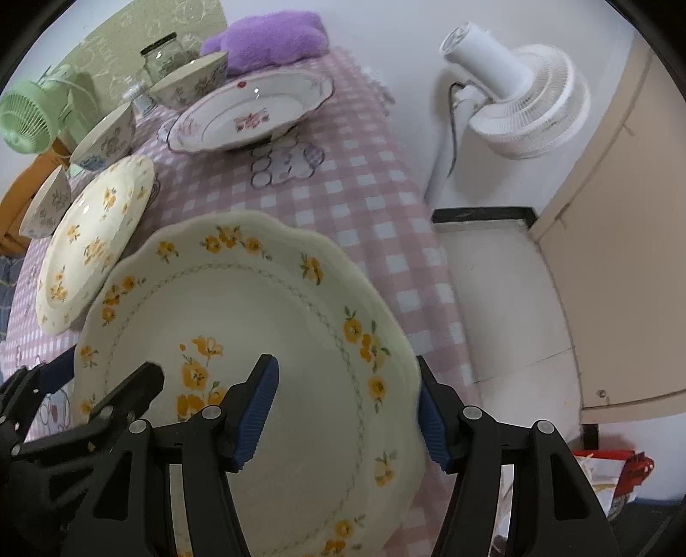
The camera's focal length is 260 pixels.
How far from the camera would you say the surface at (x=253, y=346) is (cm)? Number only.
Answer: 12.7
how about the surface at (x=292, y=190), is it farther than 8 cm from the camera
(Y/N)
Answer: Y
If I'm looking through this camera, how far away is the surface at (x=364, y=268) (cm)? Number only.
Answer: 15.1
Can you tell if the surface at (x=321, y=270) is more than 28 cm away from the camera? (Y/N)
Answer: N
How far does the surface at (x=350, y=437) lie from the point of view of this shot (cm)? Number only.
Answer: 9.8
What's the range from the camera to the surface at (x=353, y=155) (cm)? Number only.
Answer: 19.1
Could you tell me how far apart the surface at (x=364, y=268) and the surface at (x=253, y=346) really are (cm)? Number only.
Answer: 7.5
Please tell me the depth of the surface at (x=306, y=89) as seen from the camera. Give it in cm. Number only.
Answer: 21.8
